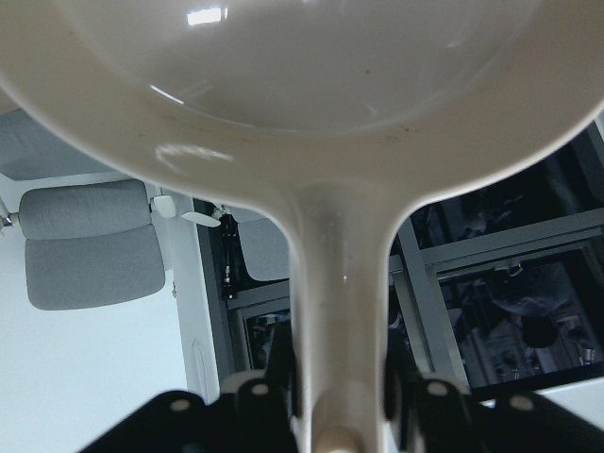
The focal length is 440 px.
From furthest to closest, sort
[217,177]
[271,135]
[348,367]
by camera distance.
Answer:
1. [271,135]
2. [217,177]
3. [348,367]

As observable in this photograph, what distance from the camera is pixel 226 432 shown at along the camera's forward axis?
0.320ft

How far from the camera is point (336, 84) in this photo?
17.4 cm

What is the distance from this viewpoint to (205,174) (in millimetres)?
145

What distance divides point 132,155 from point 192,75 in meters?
0.049

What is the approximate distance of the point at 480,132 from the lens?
0.503 ft

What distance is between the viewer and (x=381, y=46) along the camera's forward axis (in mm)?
172

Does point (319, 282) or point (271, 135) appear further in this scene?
point (271, 135)

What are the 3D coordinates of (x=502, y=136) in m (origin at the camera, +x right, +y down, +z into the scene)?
(0.065, -0.030, 0.148)

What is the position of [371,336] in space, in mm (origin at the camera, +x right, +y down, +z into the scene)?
(18, 32, 126)

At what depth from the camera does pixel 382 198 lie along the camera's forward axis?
13.7 centimetres

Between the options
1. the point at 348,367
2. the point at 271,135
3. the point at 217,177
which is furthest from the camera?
the point at 271,135

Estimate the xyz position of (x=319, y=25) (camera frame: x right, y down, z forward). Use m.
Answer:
(0.004, -0.077, 0.169)

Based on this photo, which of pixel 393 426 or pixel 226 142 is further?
pixel 226 142

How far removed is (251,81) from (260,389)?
0.390 ft

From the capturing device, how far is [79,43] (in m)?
0.150

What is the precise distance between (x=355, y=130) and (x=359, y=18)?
0.139 feet

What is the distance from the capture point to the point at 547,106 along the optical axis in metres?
0.145

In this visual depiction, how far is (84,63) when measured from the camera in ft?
0.487

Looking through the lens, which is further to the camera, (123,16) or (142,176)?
(123,16)

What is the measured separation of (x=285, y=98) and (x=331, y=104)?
0.061 feet

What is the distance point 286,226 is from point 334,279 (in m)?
0.022

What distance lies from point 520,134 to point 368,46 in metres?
0.067
